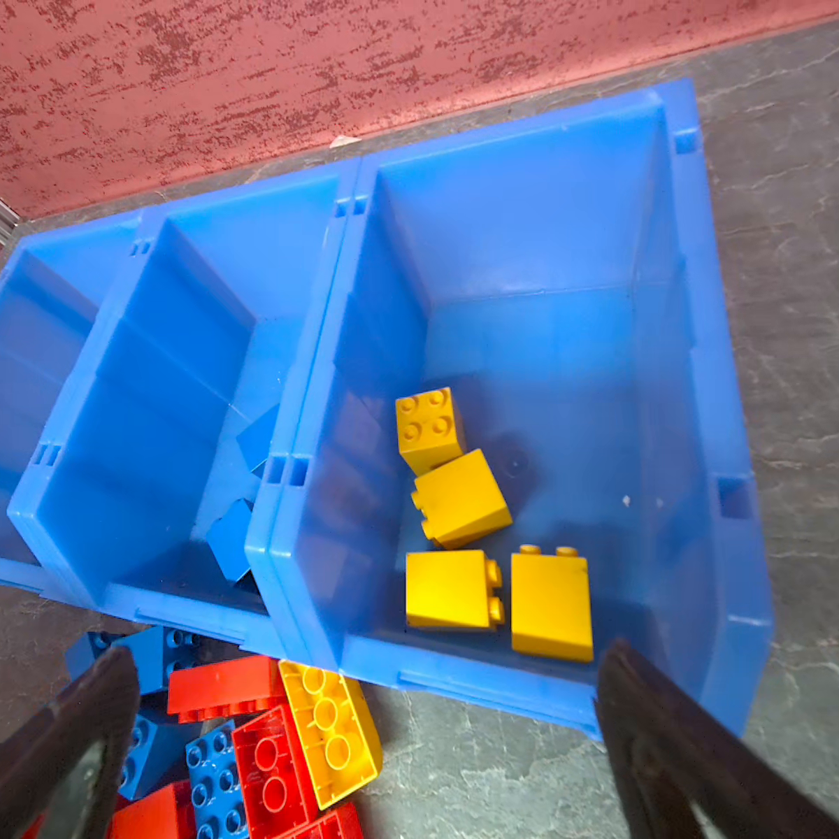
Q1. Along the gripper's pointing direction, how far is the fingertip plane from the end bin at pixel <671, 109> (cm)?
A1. Around 16.7 cm forward.

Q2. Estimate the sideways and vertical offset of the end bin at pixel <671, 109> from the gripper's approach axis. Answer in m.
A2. Move 0.128 m to the right and 0.106 m up.

